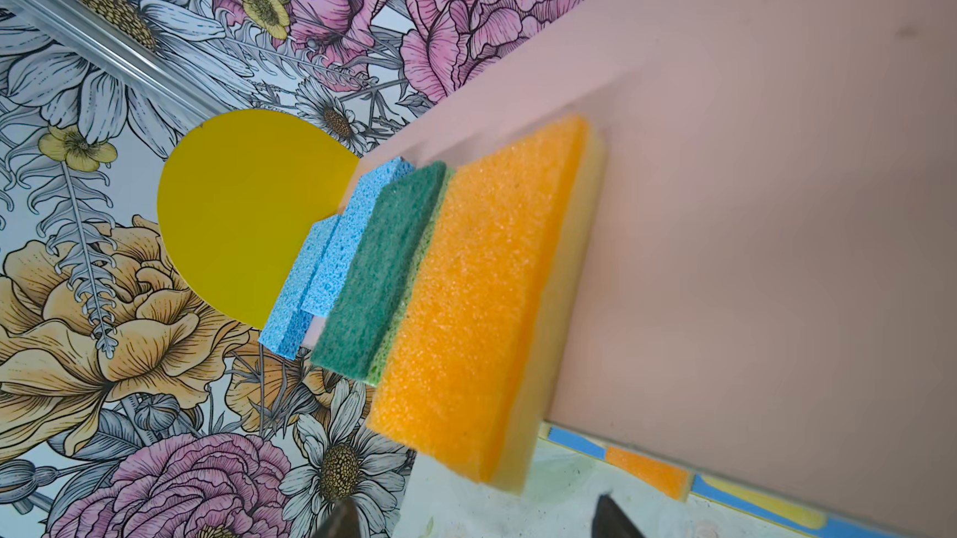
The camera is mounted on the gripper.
From the tips of the fingers, how far is it to the sponge located at <475, 356>? No need to be exact.
Distance is 43 millimetres.
Next target the pink board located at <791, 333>: what gripper-frame move gets the fingertips there? No need to be exact.
Go 68 millimetres to the right, 48 millimetres up and 5 millimetres forward.
